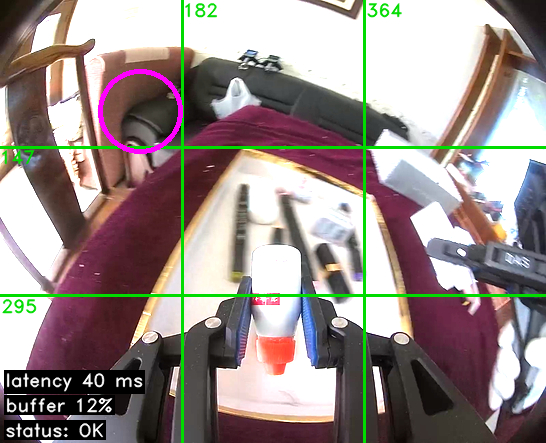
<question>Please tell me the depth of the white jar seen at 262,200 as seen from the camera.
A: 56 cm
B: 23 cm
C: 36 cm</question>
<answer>B</answer>
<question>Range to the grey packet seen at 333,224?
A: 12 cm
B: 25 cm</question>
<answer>B</answer>
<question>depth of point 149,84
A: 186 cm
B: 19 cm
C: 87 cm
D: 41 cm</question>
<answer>C</answer>
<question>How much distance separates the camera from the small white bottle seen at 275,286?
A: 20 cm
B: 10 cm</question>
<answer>B</answer>
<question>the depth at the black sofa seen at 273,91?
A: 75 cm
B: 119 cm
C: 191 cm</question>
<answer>B</answer>
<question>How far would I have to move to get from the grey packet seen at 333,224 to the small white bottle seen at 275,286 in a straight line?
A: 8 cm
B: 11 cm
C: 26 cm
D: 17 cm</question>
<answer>D</answer>
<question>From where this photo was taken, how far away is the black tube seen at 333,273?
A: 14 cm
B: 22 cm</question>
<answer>B</answer>
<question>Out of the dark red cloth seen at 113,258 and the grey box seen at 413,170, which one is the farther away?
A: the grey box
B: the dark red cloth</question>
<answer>A</answer>
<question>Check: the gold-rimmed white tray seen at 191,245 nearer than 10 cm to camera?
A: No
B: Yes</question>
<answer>A</answer>
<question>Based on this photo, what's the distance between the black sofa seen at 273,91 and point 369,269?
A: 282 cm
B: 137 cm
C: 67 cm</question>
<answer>B</answer>
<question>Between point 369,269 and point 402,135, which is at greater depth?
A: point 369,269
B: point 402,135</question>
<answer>B</answer>
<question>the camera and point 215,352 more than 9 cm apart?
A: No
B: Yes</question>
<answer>A</answer>
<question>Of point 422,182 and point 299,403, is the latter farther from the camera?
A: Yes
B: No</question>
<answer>B</answer>
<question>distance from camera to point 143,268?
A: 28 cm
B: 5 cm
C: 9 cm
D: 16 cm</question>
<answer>D</answer>
